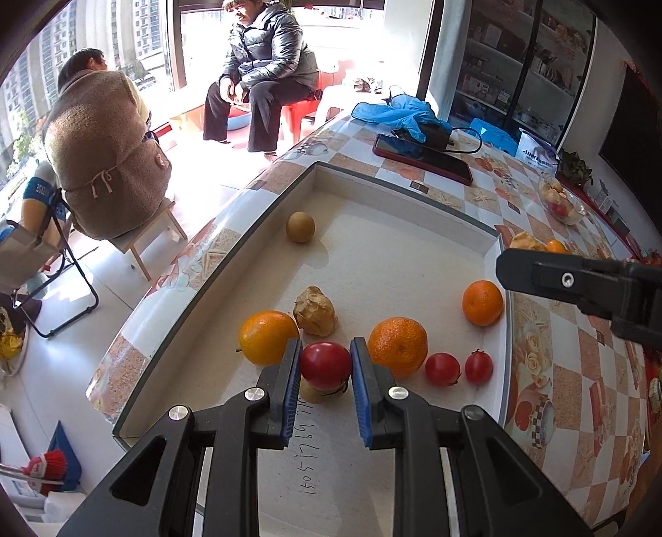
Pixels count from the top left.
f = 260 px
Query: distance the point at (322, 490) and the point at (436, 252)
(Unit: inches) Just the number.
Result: 8.6
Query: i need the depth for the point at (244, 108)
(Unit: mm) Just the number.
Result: 1153
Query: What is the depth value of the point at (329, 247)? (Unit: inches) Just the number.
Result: 8.6
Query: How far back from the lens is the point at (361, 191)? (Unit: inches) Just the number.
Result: 9.7
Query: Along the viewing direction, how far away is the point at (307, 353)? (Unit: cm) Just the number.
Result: 10.7
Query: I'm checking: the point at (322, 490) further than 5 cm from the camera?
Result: yes
